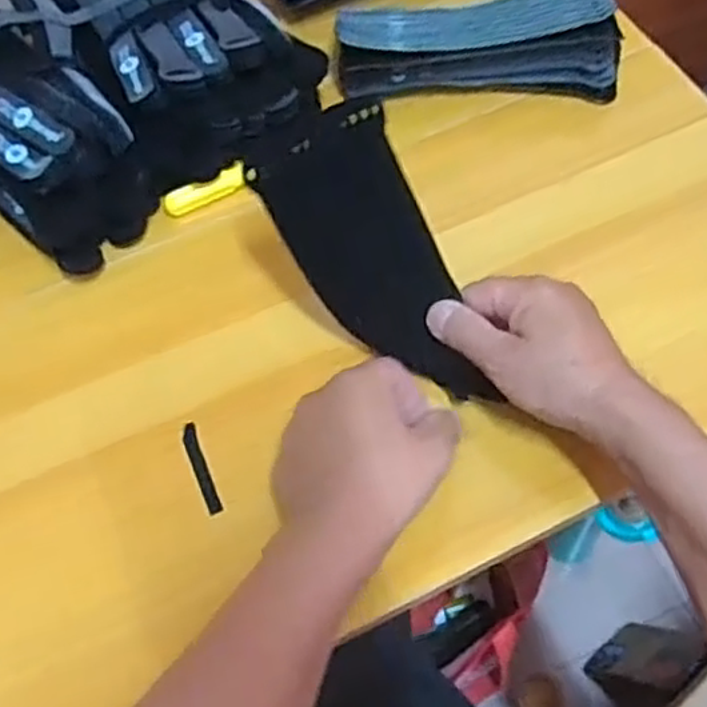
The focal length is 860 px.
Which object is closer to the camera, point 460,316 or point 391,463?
point 391,463

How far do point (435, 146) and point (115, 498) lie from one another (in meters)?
0.324

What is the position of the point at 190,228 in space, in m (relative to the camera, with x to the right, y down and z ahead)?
(-0.112, -0.086, 0.600)

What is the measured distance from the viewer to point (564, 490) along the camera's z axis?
0.490 metres

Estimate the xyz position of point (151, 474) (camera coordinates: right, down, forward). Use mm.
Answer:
(-118, 71, 508)

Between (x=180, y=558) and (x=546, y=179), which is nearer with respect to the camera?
(x=180, y=558)

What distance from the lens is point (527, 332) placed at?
46.0cm

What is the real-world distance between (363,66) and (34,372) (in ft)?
1.046

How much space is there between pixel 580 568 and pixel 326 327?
0.592m

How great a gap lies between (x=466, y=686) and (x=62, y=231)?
552 millimetres

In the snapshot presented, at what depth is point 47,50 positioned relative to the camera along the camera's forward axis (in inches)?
23.37

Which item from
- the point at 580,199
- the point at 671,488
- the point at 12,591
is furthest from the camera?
the point at 580,199

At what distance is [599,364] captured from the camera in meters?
0.443

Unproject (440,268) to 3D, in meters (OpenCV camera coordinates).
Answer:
(0.051, -0.049, 0.496)

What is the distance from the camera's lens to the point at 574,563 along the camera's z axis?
1.001 meters

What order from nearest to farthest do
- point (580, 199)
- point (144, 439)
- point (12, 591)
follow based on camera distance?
point (12, 591), point (144, 439), point (580, 199)

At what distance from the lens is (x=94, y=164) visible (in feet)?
1.782

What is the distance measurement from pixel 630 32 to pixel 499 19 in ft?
0.383

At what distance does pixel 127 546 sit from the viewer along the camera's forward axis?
1.601 ft

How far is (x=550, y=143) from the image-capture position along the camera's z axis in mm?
611

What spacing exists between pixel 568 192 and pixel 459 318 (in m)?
0.157

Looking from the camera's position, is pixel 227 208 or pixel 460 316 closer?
pixel 460 316

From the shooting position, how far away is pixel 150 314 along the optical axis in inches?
23.04
